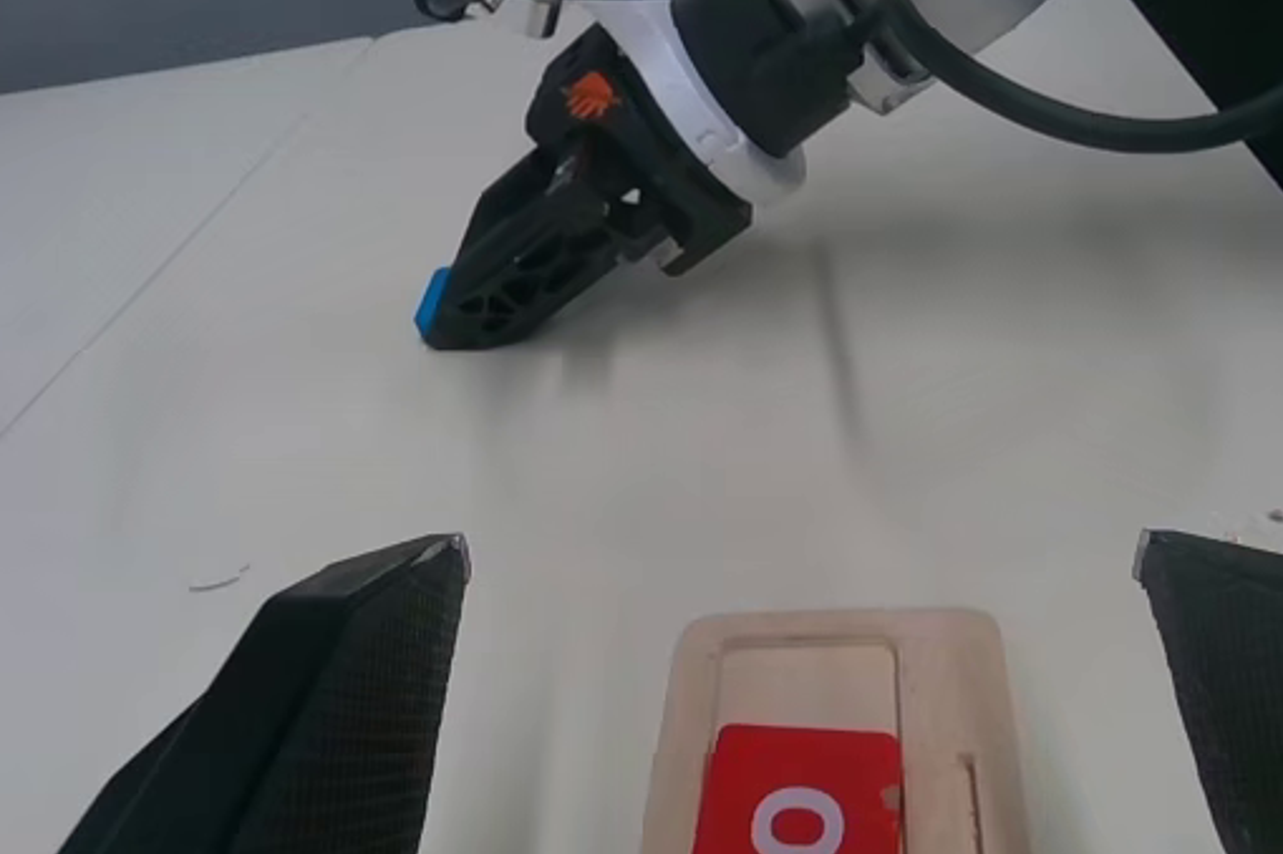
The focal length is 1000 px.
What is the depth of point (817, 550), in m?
0.213
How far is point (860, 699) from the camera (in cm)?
17.5
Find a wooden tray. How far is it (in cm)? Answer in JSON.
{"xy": [916, 673], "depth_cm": 17.7}
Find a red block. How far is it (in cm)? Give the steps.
Location: (800, 804)
Edges: (698, 813), (899, 828)
Size in the image = sqrt((899 - 698)^2 + (828 - 813)^2) = 202 px
Real size: about 3.1 cm
Distance from the camera = focal length * real size / size in the image = 1000 * 3.1 / 202 = 15.3 cm
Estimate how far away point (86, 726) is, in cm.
20.9
